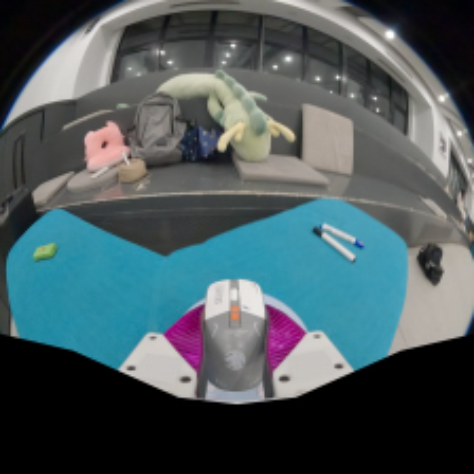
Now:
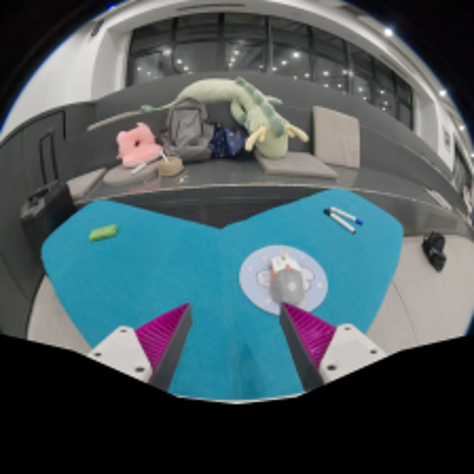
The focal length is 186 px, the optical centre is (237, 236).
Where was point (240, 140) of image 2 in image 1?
[214, 140]
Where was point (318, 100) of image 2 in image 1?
[308, 99]
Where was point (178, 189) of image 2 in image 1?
[133, 198]
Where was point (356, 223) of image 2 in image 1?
[356, 246]
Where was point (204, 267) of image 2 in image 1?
[130, 320]
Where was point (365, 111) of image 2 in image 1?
[358, 113]
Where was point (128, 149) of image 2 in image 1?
[94, 150]
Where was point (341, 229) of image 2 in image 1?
[337, 257]
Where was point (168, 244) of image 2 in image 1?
[98, 277]
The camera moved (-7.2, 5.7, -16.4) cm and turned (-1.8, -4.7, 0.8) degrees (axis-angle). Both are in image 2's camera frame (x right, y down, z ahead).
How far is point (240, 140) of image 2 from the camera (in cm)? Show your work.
Same point in image 1: (214, 140)
Lens distortion: too large to triangulate
Depth by eye ≈ 102.8 cm
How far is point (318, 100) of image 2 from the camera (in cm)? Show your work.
Same point in image 1: (308, 99)
Lens distortion: too large to triangulate
Depth by eye ≈ 138.1 cm
